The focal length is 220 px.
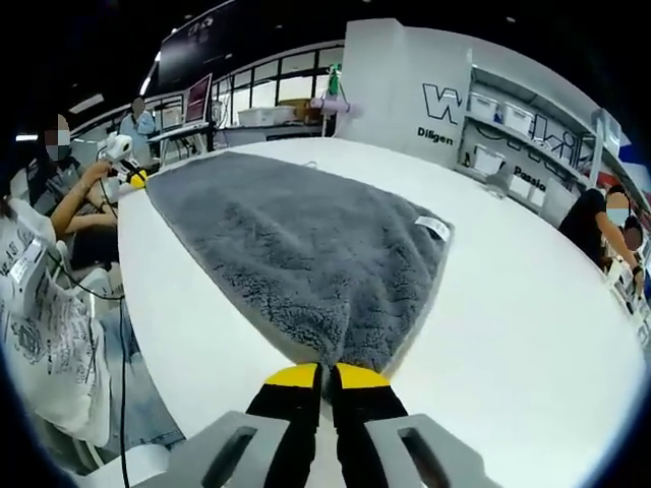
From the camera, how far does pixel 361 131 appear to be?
2.354 meters

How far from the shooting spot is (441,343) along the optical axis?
0.457 feet

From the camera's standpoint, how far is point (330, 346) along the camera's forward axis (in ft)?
0.412

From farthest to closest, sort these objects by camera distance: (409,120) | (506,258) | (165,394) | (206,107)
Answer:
(409,120), (206,107), (506,258), (165,394)

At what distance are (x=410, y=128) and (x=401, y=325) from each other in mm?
2772

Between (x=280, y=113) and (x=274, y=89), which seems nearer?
(x=280, y=113)

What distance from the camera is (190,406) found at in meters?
0.088

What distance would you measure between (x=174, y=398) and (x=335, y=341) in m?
0.114

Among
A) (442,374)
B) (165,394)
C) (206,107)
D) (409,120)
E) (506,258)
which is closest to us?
(165,394)

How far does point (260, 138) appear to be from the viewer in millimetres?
2020

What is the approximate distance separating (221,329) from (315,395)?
0.092m

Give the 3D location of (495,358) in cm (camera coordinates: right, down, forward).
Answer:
(14.1, 8.0, 12.3)

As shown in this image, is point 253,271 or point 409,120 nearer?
point 253,271

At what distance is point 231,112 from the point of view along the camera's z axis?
13.956 feet

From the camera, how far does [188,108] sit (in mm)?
726

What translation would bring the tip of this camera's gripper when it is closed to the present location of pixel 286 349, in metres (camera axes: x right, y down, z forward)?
(-0.037, 0.001, 0.001)

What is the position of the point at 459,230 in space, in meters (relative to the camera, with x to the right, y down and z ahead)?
(0.216, -0.051, 0.299)

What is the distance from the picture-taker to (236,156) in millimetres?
574

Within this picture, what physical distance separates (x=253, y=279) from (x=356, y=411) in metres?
0.136

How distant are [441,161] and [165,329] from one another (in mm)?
2807

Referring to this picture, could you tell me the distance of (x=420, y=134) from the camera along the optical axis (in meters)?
2.105

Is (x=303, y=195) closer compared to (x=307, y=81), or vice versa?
(x=303, y=195)

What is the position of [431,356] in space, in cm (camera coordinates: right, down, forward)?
(7.6, 6.8, 13.1)

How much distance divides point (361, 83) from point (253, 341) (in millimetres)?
3002

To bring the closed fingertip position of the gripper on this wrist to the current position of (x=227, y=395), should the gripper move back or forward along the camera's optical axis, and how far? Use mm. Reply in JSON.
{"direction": "back", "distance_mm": 28}

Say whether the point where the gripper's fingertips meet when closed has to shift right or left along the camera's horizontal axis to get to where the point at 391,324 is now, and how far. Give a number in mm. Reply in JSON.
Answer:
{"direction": "right", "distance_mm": 36}

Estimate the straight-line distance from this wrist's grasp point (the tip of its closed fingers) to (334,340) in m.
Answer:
0.009
